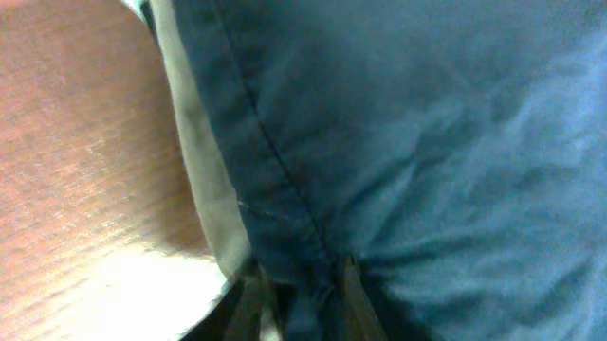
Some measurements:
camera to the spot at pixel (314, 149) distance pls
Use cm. I'd estimate 11.6 cm.
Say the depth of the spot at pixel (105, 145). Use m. Roughly 0.117 m.
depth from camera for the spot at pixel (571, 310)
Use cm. About 14.3 cm.
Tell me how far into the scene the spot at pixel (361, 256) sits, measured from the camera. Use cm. Roughly 11.4 cm.
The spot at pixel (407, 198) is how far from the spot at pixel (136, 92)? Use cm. Around 11.4 cm, point to point.
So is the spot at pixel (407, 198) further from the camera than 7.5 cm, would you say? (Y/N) Y
